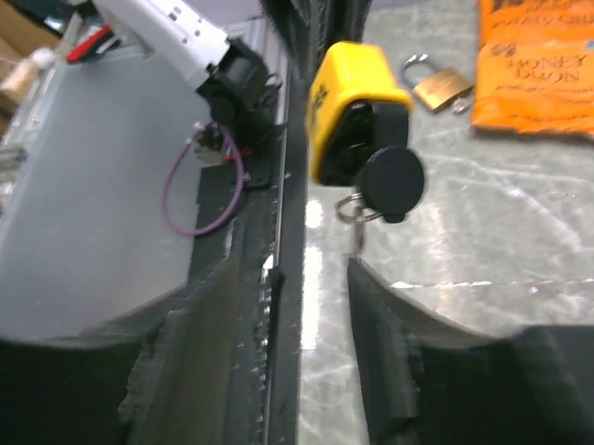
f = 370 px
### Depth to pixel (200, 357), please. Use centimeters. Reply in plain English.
Pixel (200, 357) is at a depth of 9.9 centimeters.

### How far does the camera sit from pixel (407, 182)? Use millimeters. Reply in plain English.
Along the camera's viewing axis, pixel (407, 182) is 115 millimeters out.

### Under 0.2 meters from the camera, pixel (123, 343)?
Yes

